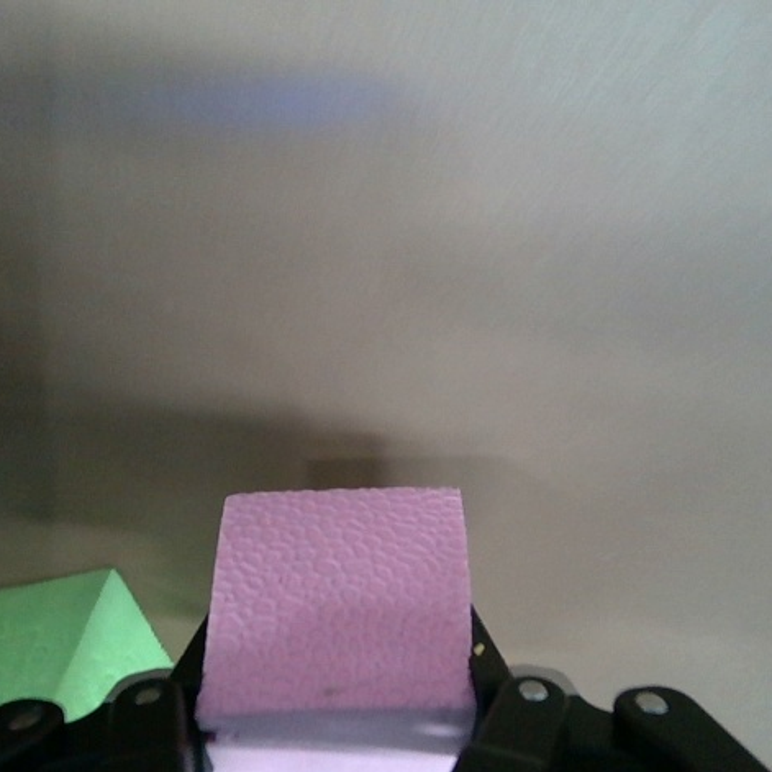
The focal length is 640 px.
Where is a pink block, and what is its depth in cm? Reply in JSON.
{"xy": [341, 607], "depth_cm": 12.6}
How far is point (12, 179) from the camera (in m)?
0.15
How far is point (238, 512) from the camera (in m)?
0.15
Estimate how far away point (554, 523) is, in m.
0.21
